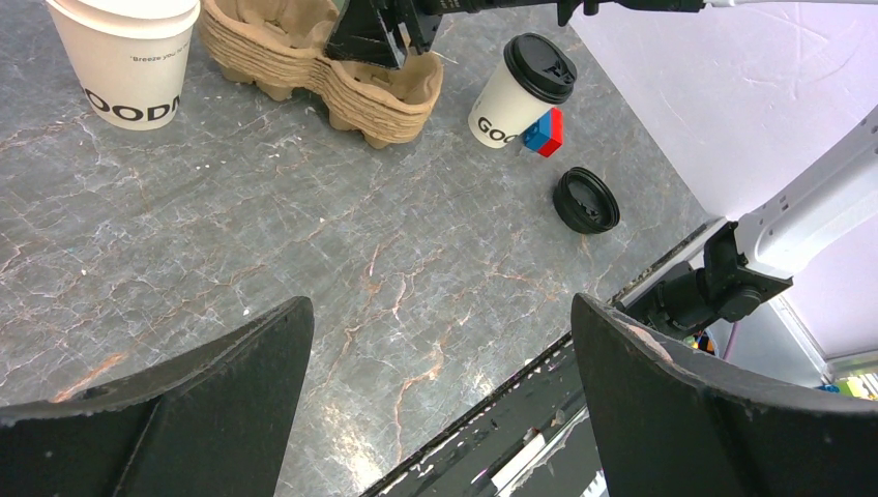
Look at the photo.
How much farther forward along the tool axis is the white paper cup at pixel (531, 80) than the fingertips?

Looks like 0.354 metres.

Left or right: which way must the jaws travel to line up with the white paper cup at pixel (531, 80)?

My answer: right.

